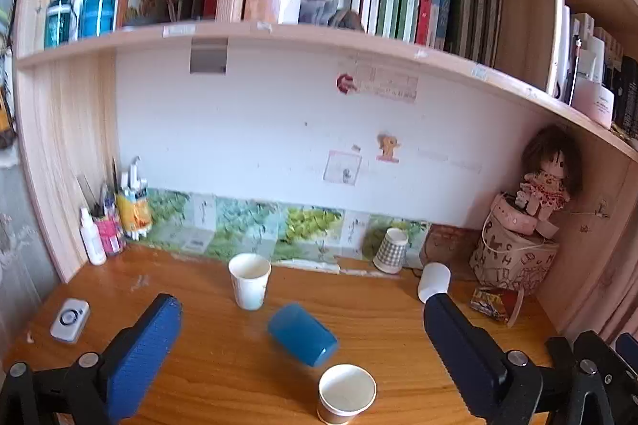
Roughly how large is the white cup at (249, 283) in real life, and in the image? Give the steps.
True size ≈ 10.3 cm
Endpoints: (249, 253), (249, 310)
Size in the image = 310 − 253 = 57 px
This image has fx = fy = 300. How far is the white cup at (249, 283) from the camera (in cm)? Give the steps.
Depth = focal length × true size ÷ size in the image = 300 × 10.3 ÷ 57 = 54.2 cm
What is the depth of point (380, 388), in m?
0.385
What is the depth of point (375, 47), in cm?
24.9
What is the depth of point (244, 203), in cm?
67.7
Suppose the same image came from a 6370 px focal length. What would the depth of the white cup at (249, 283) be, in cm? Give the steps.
Depth = focal length × true size ÷ size in the image = 6370 × 10.3 ÷ 57 = 1151.1 cm
